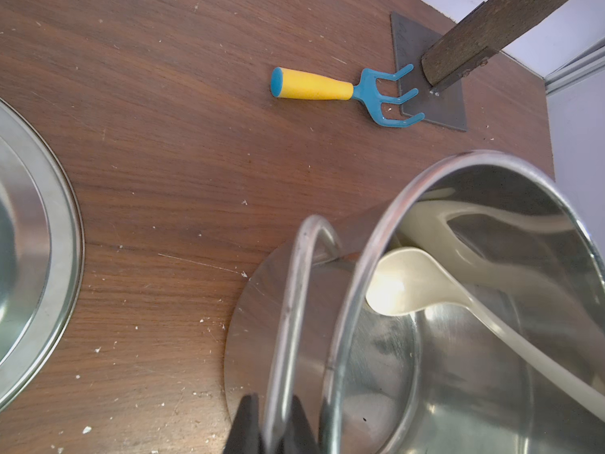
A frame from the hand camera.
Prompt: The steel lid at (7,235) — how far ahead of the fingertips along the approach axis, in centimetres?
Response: 11

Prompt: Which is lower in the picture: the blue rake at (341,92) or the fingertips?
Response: the fingertips

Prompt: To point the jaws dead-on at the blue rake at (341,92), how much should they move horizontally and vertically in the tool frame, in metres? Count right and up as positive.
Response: (0.09, 0.09)

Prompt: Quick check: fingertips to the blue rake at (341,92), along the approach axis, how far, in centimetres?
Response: 31

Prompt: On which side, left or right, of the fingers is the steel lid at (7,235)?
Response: left

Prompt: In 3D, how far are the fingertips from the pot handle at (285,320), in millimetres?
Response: 29

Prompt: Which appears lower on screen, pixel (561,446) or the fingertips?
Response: pixel (561,446)

